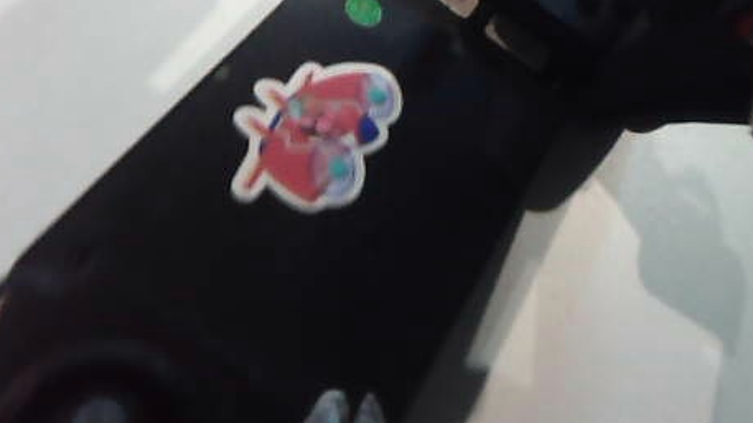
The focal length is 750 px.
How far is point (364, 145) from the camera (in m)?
0.179
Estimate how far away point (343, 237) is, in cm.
16.6
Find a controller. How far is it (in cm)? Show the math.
Position in the image: (292, 239)
Endpoints: (174, 107), (428, 366)
Apparent span = sqrt((428 - 174)^2 + (366 - 107)^2) = 363 px
True span: about 8.0 cm
Distance from the camera = focal length * true span / apparent span = 750 * 8.0 / 363 = 16.5 cm
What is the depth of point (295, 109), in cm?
17.7
